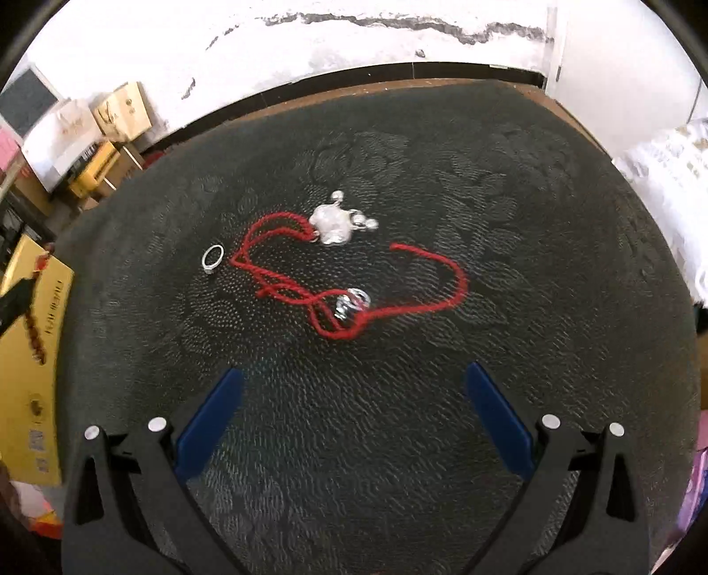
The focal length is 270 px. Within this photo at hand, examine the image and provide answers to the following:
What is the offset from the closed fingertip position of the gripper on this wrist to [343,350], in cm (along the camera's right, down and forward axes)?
(-0.7, -0.6, 0.3)

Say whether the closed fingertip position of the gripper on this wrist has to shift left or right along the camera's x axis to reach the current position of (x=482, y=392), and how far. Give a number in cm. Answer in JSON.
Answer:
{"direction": "right", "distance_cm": 4.9}

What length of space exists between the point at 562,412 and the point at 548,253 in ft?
0.304

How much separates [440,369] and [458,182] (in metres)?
0.123

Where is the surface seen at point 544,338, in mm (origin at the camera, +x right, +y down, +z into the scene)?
(99, 25, 115)

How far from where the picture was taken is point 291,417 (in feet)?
0.399

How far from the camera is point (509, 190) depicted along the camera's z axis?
157 millimetres

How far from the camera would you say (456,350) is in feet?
0.402

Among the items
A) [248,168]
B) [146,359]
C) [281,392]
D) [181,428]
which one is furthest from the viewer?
[248,168]

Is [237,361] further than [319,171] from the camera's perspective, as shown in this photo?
No

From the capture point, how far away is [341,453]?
11.1 centimetres

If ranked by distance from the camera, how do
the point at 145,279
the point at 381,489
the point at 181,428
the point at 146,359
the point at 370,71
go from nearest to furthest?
the point at 181,428 < the point at 381,489 < the point at 146,359 < the point at 145,279 < the point at 370,71

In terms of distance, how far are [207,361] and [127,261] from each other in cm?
16.6

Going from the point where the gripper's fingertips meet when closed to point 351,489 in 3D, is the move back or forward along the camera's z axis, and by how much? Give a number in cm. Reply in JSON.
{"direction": "back", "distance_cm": 2.7}

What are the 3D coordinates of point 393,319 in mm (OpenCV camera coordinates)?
(19, 15, 135)

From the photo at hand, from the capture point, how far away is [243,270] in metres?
0.163

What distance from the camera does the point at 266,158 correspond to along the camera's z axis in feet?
0.697

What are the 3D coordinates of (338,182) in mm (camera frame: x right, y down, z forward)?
(-12, -76, 182)

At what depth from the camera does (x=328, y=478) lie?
106mm

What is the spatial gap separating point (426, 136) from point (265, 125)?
6.82 inches

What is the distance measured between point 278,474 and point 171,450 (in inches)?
2.91

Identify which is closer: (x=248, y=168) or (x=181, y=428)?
(x=181, y=428)

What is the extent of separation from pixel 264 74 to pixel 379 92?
125.7 cm

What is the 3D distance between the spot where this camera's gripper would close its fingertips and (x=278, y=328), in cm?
4.7

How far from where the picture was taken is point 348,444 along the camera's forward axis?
11.2 centimetres

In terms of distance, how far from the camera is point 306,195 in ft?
0.595

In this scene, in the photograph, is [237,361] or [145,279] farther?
[145,279]
